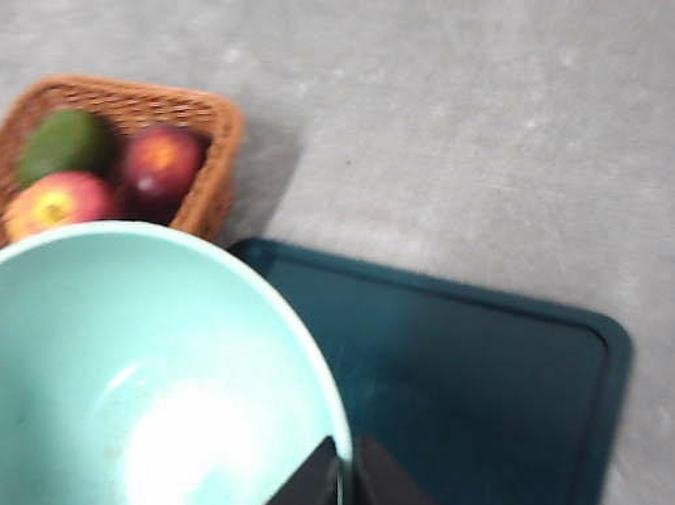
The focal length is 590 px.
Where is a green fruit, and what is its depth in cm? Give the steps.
Position in the image: (67, 142)
Endpoints: (20, 153), (115, 132)
Size in pixels = sqrt((115 - 20)**2 + (153 - 132)**2) = 97 px
Real size ~ 6.4 cm
Distance = focal length * real size / size in pixels = 590 * 6.4 / 97 = 38.9 cm
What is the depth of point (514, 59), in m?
0.438
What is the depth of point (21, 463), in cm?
17.0
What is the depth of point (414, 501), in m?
0.092
